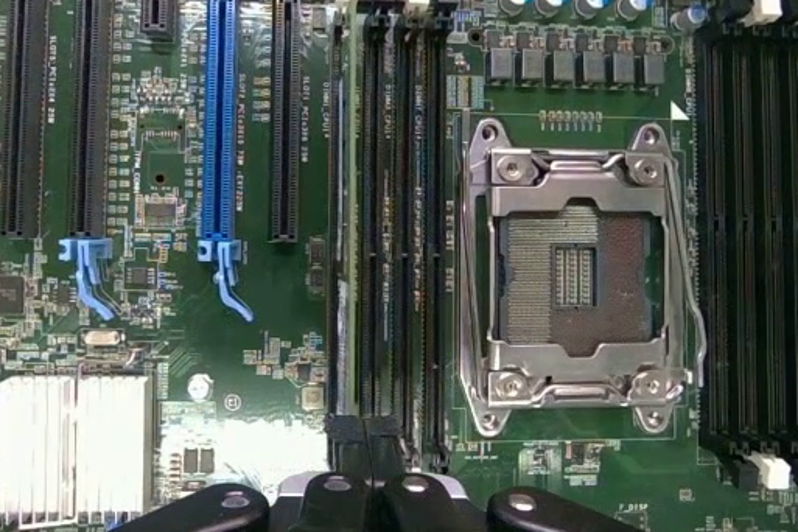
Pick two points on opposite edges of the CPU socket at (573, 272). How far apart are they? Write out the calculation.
True size ~ 7.8 cm
Edges: (457, 275), (689, 271)
Size in pixels = sqrt((689 - 457)**2 + (275 - 271)**2) = 232 px
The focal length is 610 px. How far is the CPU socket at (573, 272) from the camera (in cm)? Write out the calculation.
Depth = focal length * true size / size in pixels = 610 * 7.8 / 232 = 20.5 cm
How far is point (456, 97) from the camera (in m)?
0.204
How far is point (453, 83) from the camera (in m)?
0.204
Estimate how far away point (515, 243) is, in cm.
20.0
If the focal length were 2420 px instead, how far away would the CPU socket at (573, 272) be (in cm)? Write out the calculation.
Depth = focal length * true size / size in pixels = 2420 * 7.8 / 232 = 81.4 cm
